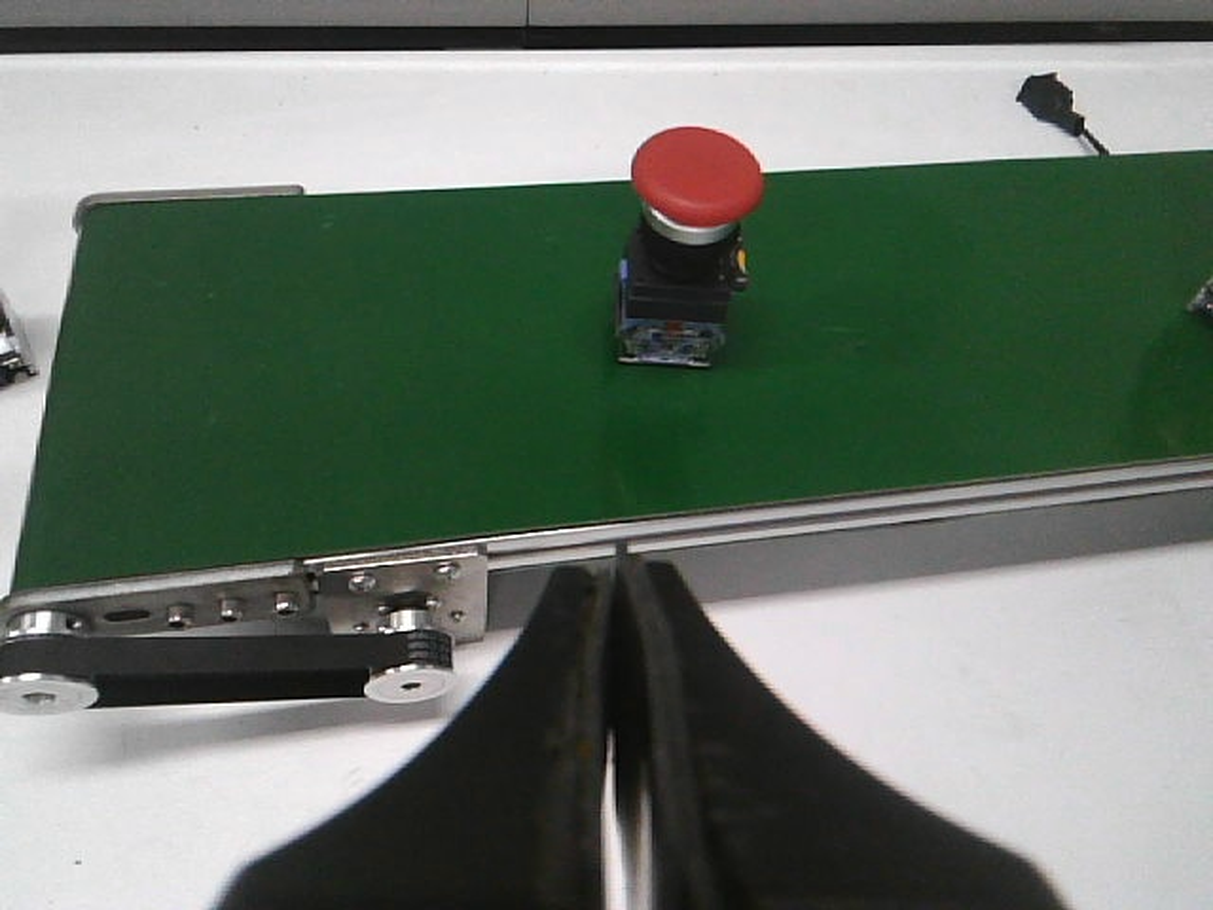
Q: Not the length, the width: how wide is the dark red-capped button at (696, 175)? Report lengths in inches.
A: 1.4
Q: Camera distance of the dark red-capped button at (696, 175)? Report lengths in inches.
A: 10.3
